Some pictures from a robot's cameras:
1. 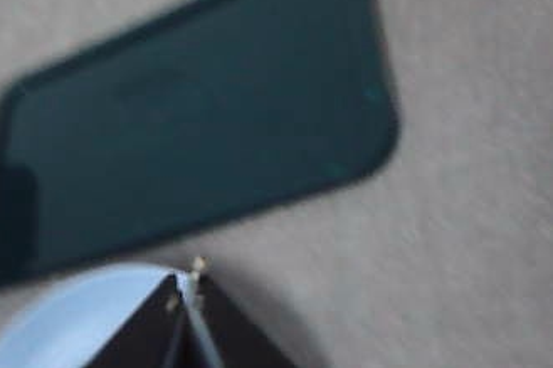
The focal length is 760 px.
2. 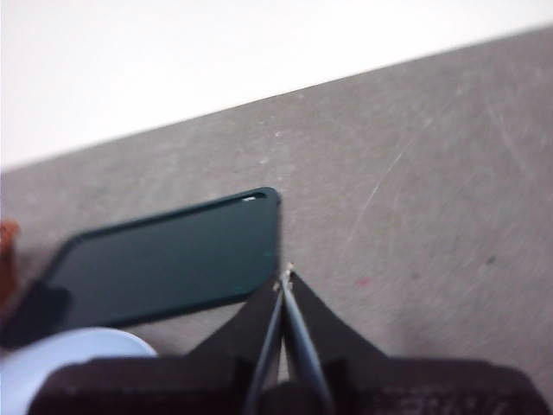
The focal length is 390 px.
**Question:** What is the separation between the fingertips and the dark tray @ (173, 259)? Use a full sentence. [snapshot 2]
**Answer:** Measured from the fingertips, the dark tray @ (173, 259) is 274 millimeters away.

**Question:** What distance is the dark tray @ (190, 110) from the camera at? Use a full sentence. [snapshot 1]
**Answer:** The dark tray @ (190, 110) appears at a camera distance of 419 millimeters.

